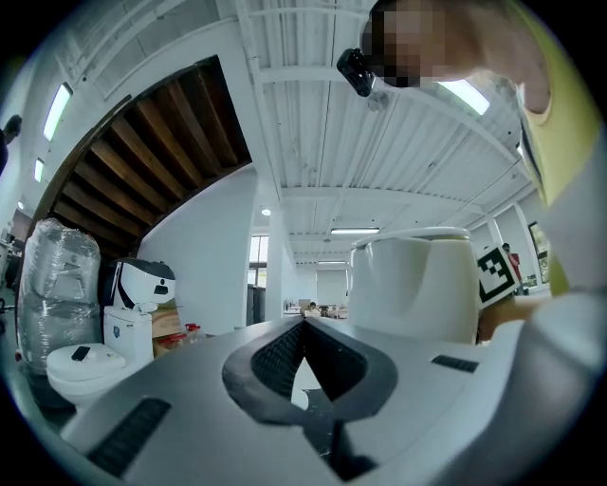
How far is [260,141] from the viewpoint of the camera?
4.458 ft

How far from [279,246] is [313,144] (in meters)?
1.644

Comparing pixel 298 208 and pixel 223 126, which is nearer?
pixel 223 126

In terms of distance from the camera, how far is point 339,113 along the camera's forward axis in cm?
126.2

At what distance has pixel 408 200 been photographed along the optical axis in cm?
243.3

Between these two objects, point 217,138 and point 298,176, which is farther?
point 298,176

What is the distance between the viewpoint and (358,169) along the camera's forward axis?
2058 mm

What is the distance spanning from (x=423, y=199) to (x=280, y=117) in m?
3.114

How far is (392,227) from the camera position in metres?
3.898

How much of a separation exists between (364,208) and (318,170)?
60.56 inches

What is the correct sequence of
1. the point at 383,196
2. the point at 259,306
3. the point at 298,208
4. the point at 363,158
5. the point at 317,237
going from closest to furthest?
1. the point at 363,158
2. the point at 259,306
3. the point at 383,196
4. the point at 298,208
5. the point at 317,237

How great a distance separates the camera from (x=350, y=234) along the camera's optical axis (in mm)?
4066

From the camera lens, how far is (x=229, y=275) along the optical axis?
131.6 cm

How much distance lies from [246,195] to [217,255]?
0.814 metres

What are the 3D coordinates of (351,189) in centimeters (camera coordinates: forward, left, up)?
(243.8, -88.4, 99.1)

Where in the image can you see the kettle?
[416, 286]

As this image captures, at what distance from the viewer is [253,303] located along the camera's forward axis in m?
1.935

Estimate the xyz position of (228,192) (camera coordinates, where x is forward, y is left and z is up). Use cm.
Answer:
(169.6, 98.0, 67.8)
